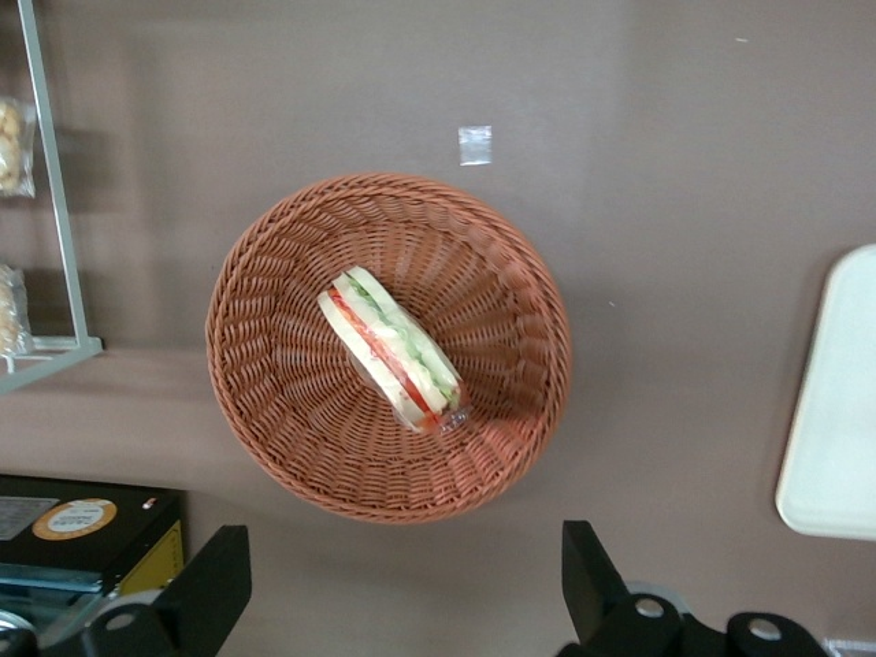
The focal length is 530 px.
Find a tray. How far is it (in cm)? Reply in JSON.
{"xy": [835, 411], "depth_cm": 46.5}
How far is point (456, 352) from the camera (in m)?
0.464
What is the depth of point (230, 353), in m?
0.442
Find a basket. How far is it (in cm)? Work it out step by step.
Location: (267, 411)
Edge pixels: (207, 349), (568, 349)
Apparent size = 568 - 207 = 361 px
Real size ≈ 29.1 cm
Depth = focal length · real size / apparent size = 530 · 29.1 / 361 = 42.7 cm
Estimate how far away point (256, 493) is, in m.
0.528
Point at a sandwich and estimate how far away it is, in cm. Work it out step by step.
Location: (393, 348)
Edge pixels: (367, 374), (423, 330)
Apparent size = √((423 - 367)² + (374 - 330)²) = 71 px
Real size ≈ 5.1 cm
Depth = focal length · real size / apparent size = 530 · 5.1 / 71 = 38.1 cm
